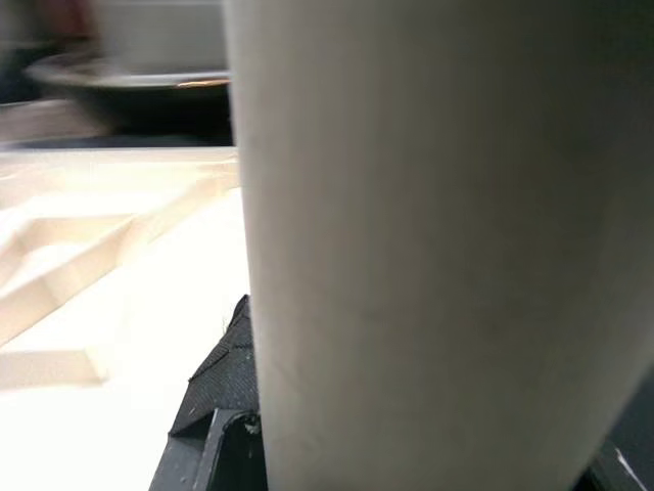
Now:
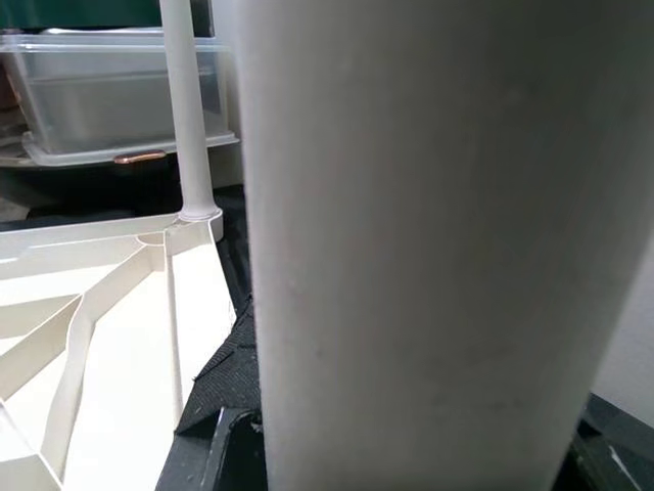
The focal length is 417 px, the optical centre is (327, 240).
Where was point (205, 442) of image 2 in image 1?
on the gripper
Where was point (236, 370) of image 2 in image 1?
on the gripper
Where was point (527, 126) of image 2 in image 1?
out of view
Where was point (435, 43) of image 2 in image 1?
out of view
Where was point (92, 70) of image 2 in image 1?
out of view
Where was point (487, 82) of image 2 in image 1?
out of view
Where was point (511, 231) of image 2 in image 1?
out of view
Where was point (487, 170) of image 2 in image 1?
out of view
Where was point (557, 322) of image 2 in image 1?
out of view
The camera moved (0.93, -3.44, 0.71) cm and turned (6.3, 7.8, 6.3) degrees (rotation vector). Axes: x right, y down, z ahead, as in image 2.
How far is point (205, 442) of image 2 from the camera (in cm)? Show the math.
Match in image 1: it moves with the camera, so can't triangulate
Depth ≈ 6.2 cm
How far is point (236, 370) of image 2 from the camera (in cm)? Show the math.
Match in image 1: it moves with the camera, so can't triangulate
Depth ≈ 7.0 cm
